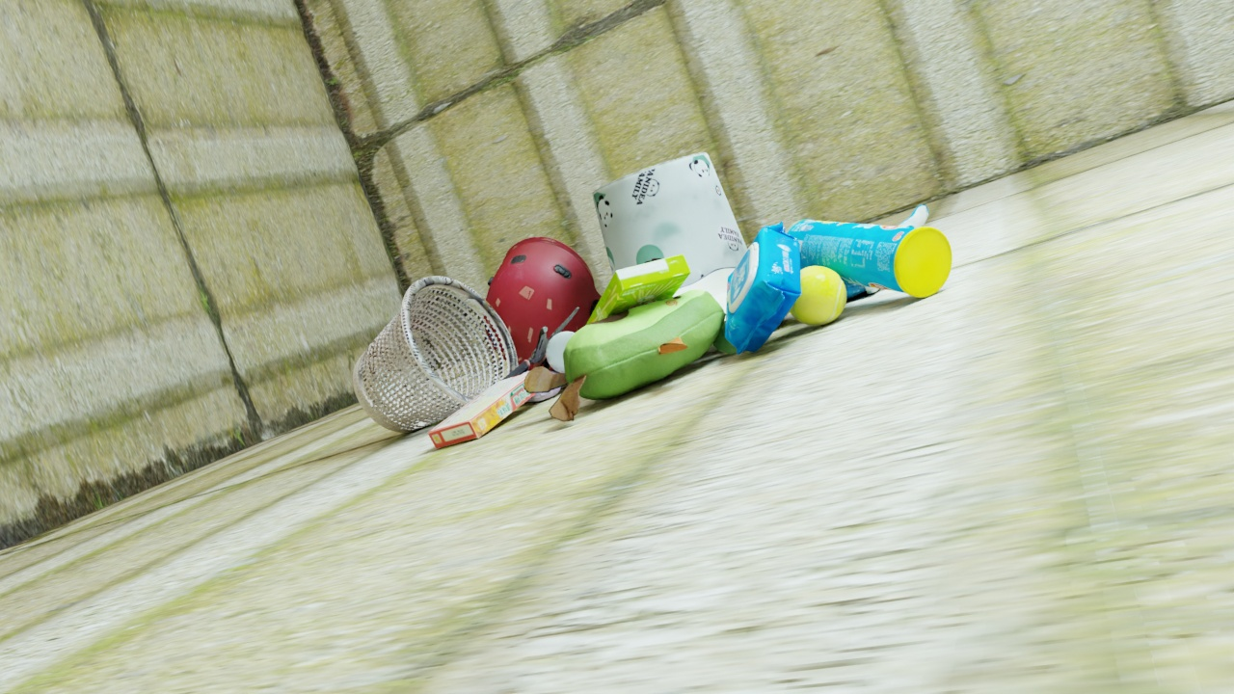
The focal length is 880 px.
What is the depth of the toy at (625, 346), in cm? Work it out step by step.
Opposite edges: (527, 391), (718, 303)
Physical span across the line of sight ~ 23.3 cm
Span in the image = sqrt((718 - 527)**2 + (391 - 303)**2) = 210 px
Depth = focal length * physical span / span in the image = 880 * 23.3 / 210 = 97.6 cm
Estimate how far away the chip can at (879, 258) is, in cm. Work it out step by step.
Opposite edges: (800, 254), (952, 261)
Physical span across the line of sight ~ 16.9 cm
Span in the image = sqrt((952 - 800)**2 + (261 - 254)**2) = 152 px
Depth = focal length * physical span / span in the image = 880 * 16.9 / 152 = 97.8 cm
